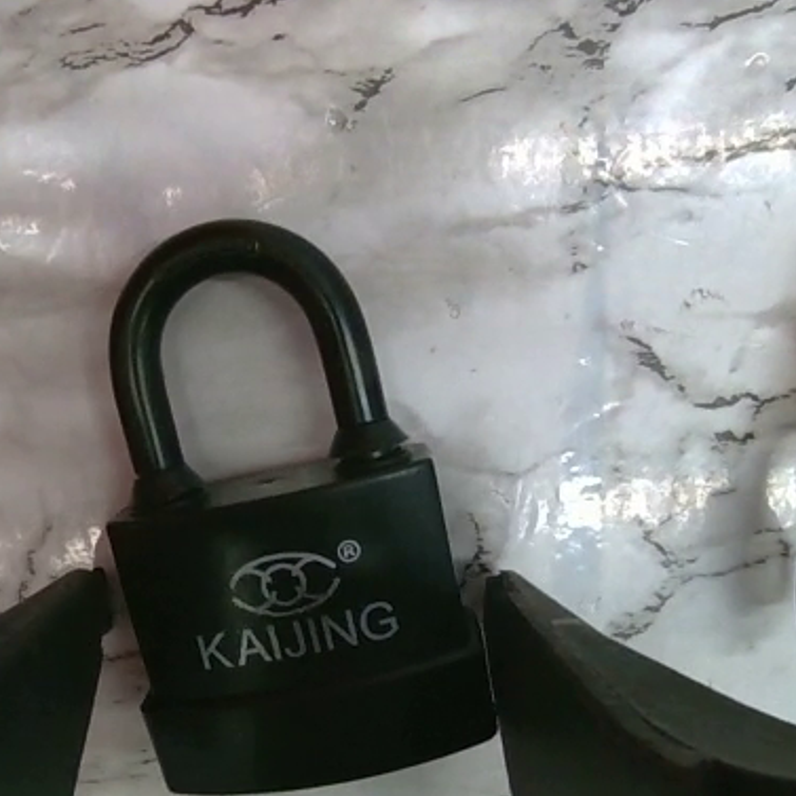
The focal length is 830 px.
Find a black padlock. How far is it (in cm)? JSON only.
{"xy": [311, 642], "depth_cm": 13.1}
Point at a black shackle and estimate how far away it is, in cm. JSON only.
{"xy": [203, 252], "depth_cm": 13.1}
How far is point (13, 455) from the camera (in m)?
0.147
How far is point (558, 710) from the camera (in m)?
0.103
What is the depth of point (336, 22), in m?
0.127
